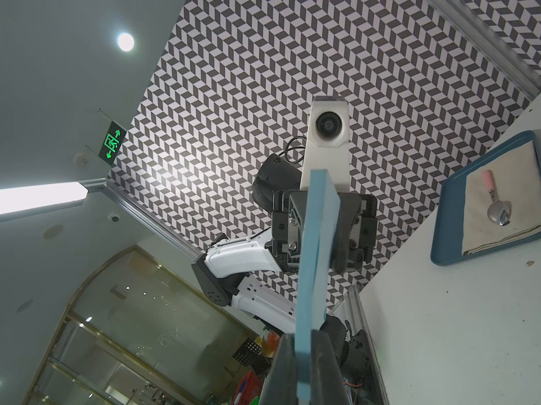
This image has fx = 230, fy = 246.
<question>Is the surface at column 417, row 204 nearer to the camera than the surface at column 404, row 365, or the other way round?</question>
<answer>The surface at column 404, row 365 is nearer.</answer>
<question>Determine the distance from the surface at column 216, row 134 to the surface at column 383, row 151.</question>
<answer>Close to 498mm.</answer>
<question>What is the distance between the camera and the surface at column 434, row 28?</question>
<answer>About 563mm.</answer>
